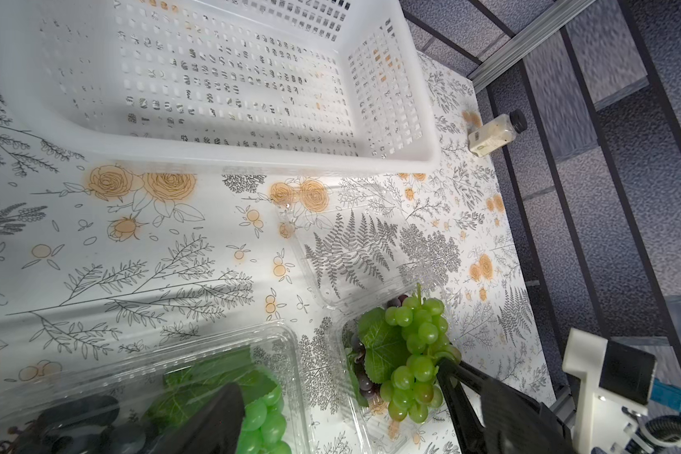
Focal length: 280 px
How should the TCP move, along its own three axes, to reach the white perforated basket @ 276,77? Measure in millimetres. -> left: 102 millimetres; up: 97 millimetres; forward: 330 millimetres
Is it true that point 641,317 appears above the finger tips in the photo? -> yep
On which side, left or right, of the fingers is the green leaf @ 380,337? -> right
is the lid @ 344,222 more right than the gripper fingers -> nope
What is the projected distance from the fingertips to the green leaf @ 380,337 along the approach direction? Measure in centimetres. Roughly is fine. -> 14 centimetres
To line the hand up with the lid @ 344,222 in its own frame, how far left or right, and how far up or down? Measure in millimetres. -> left: 17 millimetres; down: 60 millimetres
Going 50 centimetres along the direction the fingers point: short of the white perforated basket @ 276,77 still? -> nope
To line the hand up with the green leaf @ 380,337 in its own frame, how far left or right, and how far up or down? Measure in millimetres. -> right: 22 millimetres; down: 122 millimetres
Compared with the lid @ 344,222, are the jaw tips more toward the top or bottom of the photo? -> bottom
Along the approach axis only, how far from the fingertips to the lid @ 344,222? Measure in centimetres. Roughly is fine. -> 26 centimetres
